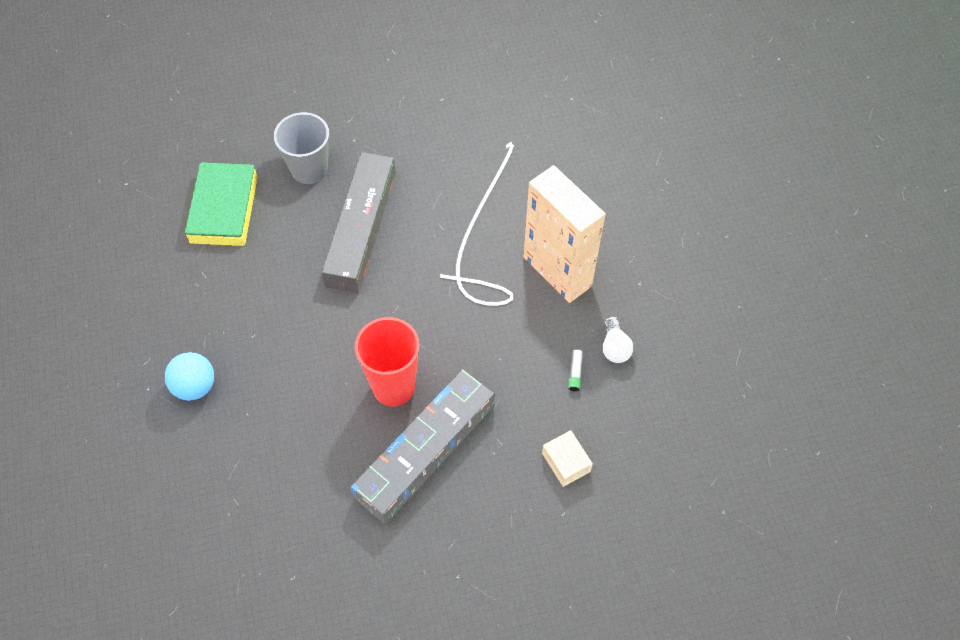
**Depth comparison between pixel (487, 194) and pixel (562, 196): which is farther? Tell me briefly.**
Pixel (487, 194), it's more distant.

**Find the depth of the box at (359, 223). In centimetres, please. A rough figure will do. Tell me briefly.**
Approximately 136 cm.

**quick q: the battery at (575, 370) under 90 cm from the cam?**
No

